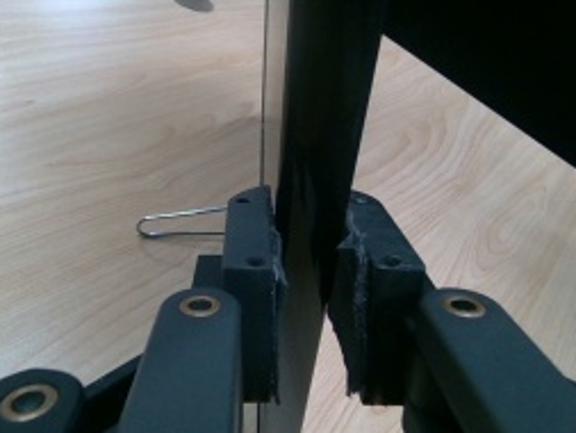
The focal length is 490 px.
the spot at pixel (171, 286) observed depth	10.2 inches
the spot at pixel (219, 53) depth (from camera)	18.0 inches
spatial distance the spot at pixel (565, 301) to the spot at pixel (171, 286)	12.2 inches
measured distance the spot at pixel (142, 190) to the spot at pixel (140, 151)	1.4 inches
